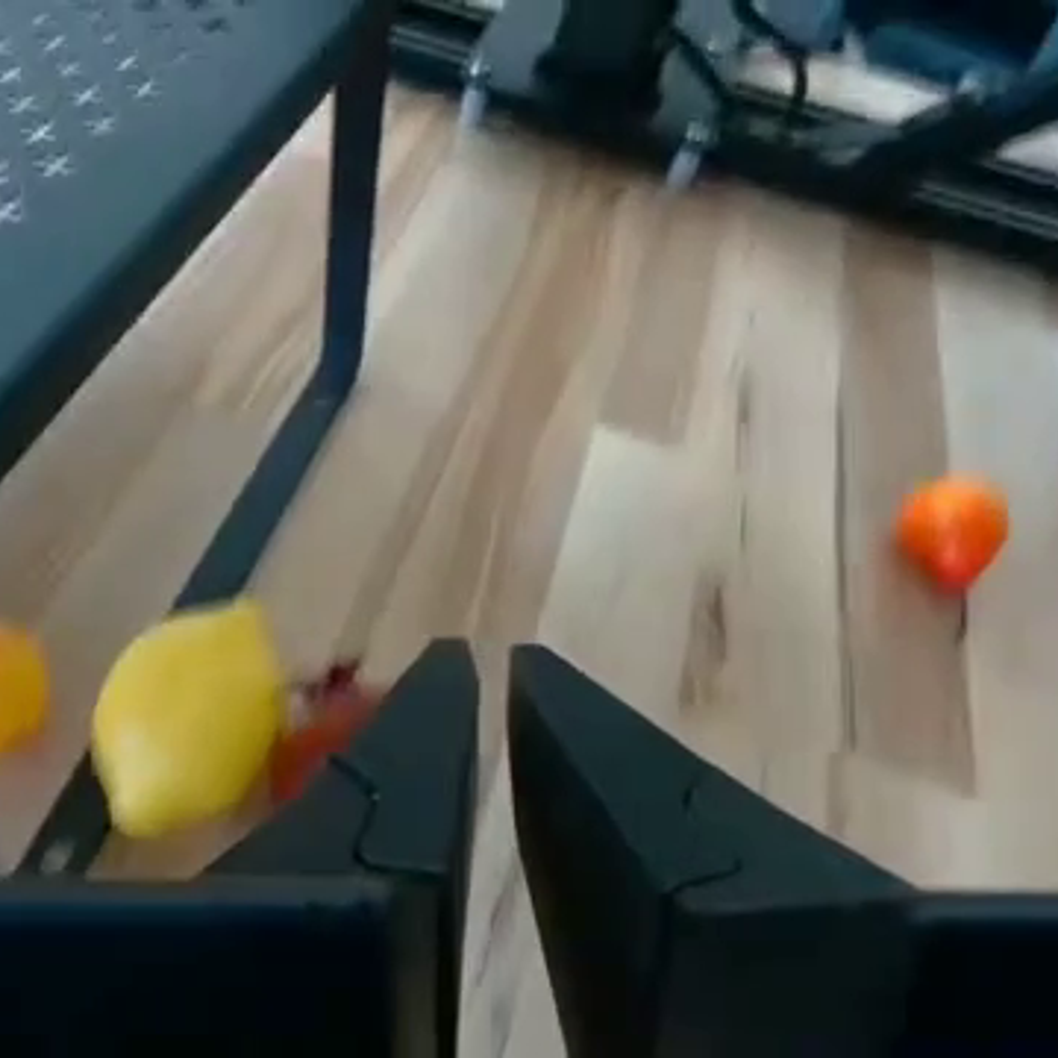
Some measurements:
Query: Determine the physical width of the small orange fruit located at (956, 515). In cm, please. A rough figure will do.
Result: around 3 cm
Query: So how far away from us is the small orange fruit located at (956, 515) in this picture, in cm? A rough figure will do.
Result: around 30 cm
